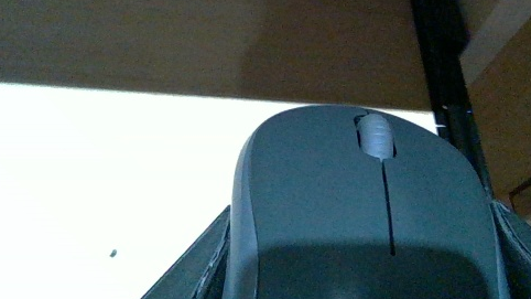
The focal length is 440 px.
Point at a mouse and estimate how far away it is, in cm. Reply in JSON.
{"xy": [365, 277], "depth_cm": 7.2}
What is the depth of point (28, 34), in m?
0.151
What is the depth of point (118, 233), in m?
0.116
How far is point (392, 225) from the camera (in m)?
0.078
